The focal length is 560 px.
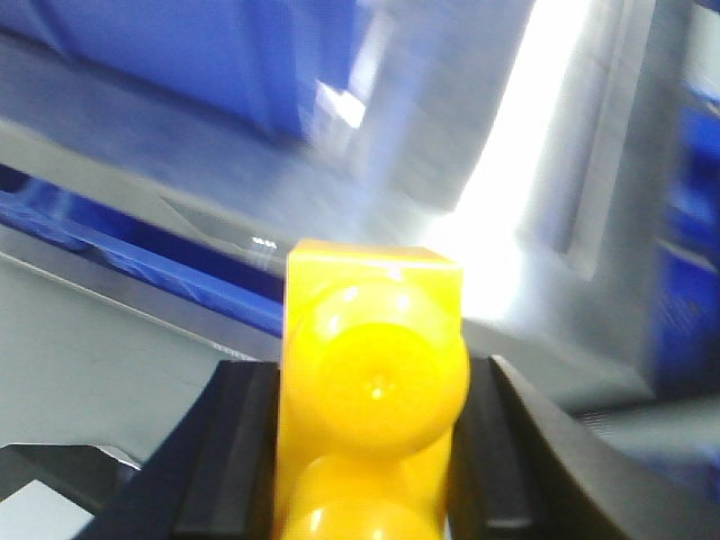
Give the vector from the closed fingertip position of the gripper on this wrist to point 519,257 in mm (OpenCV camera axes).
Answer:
(71, -27, 130)

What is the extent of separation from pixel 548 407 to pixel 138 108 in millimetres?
232

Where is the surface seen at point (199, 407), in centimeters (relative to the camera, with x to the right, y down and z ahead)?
(-2.7, 2.6, 9.4)

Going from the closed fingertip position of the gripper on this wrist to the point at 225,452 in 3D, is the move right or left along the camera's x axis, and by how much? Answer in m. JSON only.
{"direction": "left", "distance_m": 0.020}

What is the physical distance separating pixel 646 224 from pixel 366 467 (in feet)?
0.737

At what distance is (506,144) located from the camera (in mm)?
304

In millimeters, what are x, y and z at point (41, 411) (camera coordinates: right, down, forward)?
(-586, 297, 1037)

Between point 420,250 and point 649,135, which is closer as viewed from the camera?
point 420,250

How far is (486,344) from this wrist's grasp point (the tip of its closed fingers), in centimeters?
14.8

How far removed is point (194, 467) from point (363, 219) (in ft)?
0.587

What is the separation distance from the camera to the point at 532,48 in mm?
329

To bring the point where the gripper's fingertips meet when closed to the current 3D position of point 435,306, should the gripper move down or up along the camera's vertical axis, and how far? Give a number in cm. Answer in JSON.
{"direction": "up", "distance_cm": 2.1}

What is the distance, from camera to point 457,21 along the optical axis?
332 millimetres

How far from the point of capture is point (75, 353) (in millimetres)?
1079

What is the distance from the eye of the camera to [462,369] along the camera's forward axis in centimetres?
9.0

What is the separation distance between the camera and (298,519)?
0.282 ft

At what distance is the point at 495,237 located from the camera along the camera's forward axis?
25.3 centimetres

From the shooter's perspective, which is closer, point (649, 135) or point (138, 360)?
point (649, 135)

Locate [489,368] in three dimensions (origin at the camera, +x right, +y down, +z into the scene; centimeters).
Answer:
(2.6, 2.4, 11.3)

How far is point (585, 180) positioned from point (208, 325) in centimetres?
58.9

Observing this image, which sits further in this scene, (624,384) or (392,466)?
(624,384)

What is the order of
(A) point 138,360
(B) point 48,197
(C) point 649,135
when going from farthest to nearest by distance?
(A) point 138,360 > (B) point 48,197 > (C) point 649,135

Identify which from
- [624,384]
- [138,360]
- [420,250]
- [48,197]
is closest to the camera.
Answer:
[420,250]

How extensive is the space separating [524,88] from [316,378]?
27.8 centimetres

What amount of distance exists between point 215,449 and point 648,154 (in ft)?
0.882

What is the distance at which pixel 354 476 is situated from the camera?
0.291ft

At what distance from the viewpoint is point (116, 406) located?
3.443 feet
